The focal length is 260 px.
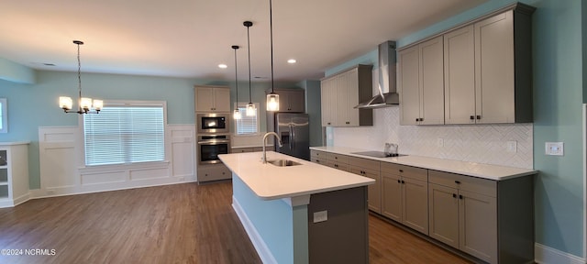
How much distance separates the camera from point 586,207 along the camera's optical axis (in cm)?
212

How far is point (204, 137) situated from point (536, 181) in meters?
5.74

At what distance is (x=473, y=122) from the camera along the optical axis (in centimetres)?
263

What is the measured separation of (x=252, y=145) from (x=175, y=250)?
4.06 meters

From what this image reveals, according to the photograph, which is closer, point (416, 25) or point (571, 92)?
point (571, 92)

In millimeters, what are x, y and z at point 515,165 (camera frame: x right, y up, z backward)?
(2167, -326, -2531)

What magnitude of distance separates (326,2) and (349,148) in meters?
2.89

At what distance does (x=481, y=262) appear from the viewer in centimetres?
241

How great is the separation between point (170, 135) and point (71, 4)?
399 cm

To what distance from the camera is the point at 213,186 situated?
5.91 meters

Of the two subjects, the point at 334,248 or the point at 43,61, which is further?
the point at 43,61

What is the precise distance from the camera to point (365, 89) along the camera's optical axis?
4.36 meters

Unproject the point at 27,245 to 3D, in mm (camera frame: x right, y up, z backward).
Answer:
(-3118, -1330, -3051)

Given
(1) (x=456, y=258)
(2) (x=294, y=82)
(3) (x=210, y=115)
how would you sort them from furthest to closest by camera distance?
(2) (x=294, y=82) > (3) (x=210, y=115) > (1) (x=456, y=258)

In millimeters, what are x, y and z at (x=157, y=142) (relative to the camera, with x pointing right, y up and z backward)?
(-3188, -247, -6082)

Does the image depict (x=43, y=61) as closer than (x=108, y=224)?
No

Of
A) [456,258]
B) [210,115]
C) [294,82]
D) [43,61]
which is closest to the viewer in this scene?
[456,258]

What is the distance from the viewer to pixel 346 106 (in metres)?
4.61

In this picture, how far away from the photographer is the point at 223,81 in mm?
6672

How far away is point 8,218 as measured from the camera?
3.98 metres

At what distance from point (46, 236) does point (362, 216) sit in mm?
3906

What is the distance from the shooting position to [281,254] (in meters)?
2.22

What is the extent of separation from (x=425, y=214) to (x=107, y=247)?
142 inches
